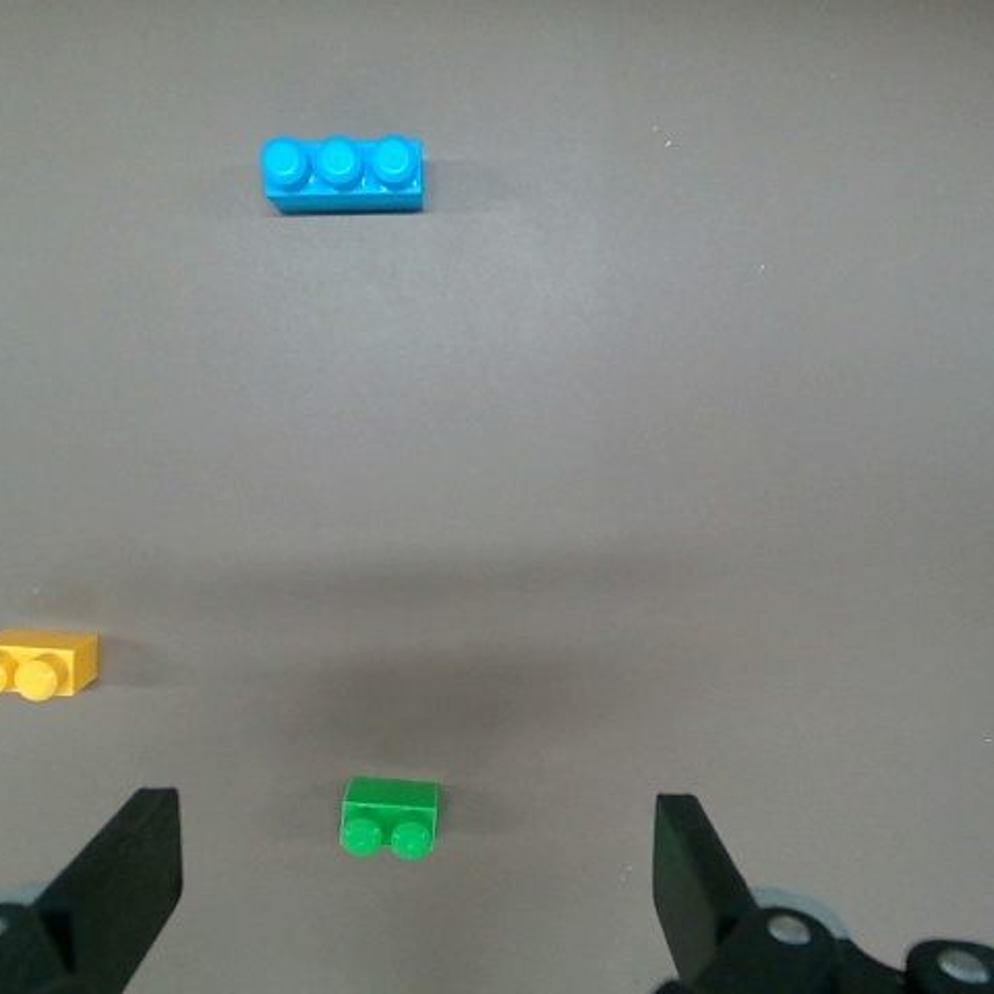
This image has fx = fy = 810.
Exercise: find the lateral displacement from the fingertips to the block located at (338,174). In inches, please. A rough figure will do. 3 in to the left.
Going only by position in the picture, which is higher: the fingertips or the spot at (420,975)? The fingertips.
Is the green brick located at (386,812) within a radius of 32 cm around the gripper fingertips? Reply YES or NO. NO.
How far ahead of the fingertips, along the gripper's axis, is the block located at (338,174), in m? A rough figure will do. Approx. 0.32 m.
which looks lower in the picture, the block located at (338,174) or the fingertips The fingertips.
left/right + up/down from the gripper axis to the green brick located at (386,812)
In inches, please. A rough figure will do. 2 in to the left; 7 in down.
